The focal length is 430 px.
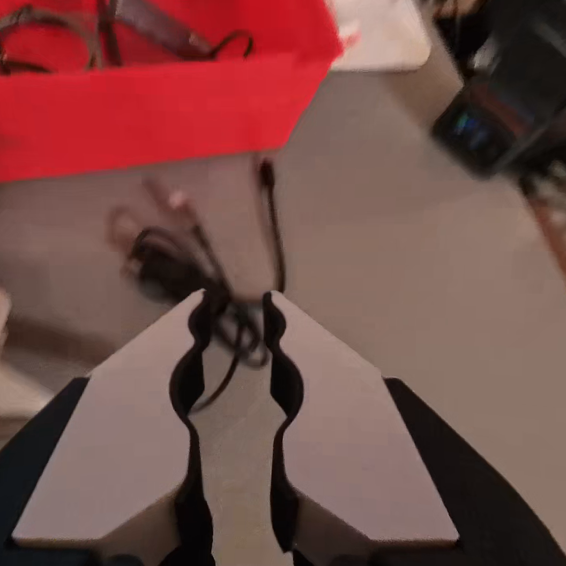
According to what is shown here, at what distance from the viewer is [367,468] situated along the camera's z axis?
0.073 metres

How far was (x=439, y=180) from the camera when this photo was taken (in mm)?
434

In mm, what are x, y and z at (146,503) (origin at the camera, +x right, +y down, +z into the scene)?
(-22, 35, 63)

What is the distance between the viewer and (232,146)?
14.60 inches

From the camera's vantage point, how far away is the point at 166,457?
0.072 metres

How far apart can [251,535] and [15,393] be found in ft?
0.571

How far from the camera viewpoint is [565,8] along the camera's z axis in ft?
1.700

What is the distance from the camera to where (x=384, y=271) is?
37.8cm

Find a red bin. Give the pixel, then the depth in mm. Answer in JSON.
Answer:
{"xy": [81, 124], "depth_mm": 287}

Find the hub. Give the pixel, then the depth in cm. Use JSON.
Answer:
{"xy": [148, 21], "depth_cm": 31.7}

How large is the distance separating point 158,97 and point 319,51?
12.2 cm

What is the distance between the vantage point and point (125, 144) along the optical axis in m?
0.322

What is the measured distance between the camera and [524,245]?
1.407ft

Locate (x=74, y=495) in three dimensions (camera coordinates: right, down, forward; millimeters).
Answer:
(-34, 35, 63)
